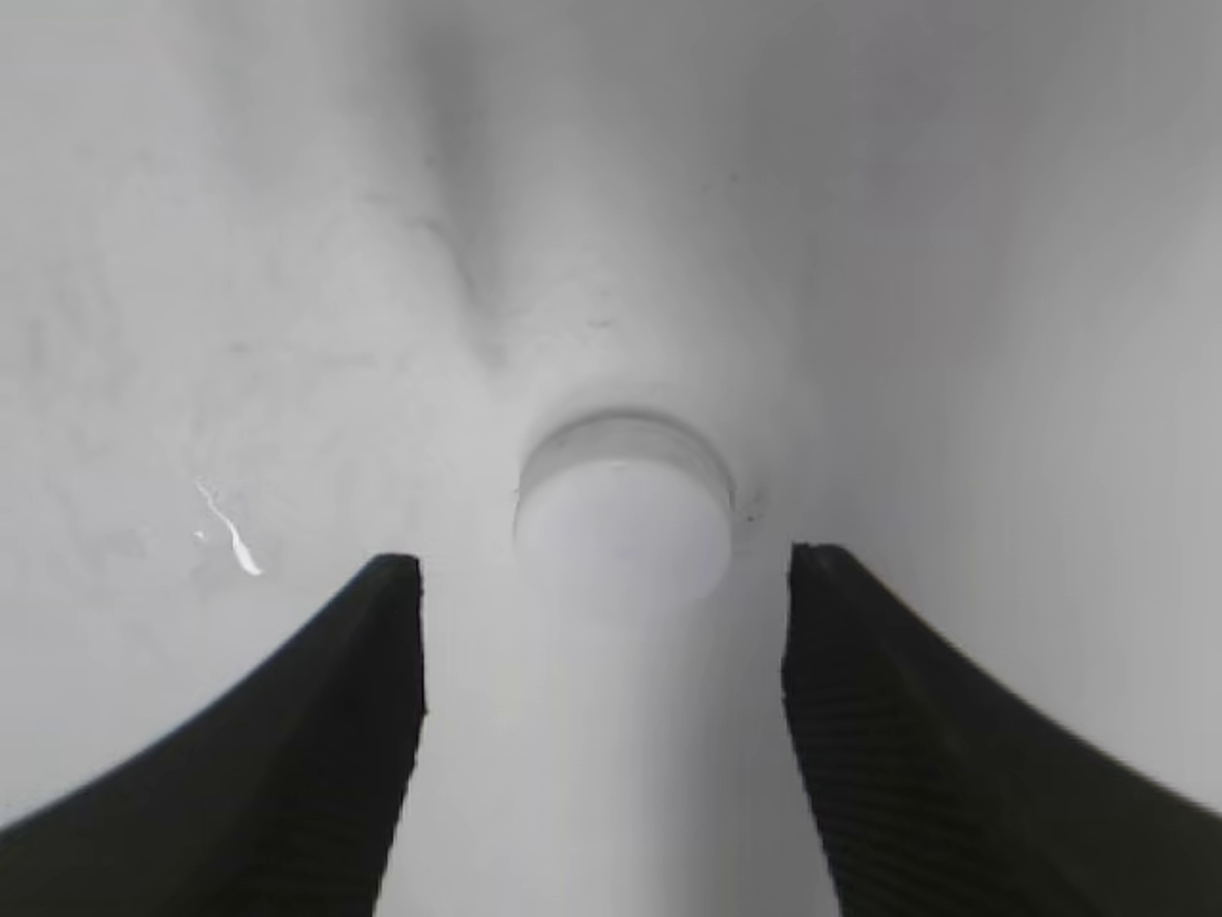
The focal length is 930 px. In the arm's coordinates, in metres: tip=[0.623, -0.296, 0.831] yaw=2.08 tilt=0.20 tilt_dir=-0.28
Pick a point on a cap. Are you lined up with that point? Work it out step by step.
Cap: pixel (625, 520)
Where the gripper would land: (638, 442)
Gap right in the image ≈ -0.002 m
Gap up in the image ≈ -0.015 m
Image right, in the arm's axes = (cos(yaw), sin(yaw)) = (cos(2.08), sin(2.08)) = (-0.487, 0.873)
Image up, in the arm's axes = (-sin(yaw), cos(yaw)) = (-0.873, -0.487)
Move = gap right * image right + gap up * image up = -0.002 * (-0.487, 0.873) + (-0.015) * (-0.873, -0.487) = (0.014, 0.006) m
New position = tip + move = (0.623, -0.296) + (0.014, 0.006) = (0.637, -0.290) m
Distance to move = sqrt(0.014^2 + 0.006^2) = 0.015 m
Lined up (within 0.02 m)? 0.015 < 0.02, so yes
